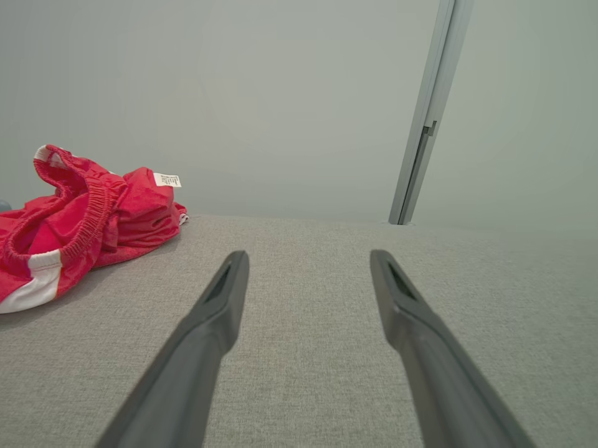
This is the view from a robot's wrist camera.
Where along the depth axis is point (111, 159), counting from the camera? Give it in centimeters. 71.0 centimeters
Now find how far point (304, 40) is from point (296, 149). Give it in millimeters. 217 millimeters
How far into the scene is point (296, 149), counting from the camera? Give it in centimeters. 71.0 centimeters
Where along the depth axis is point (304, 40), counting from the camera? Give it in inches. 24.3 inches
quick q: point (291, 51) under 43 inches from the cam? yes
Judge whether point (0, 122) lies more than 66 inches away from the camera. no
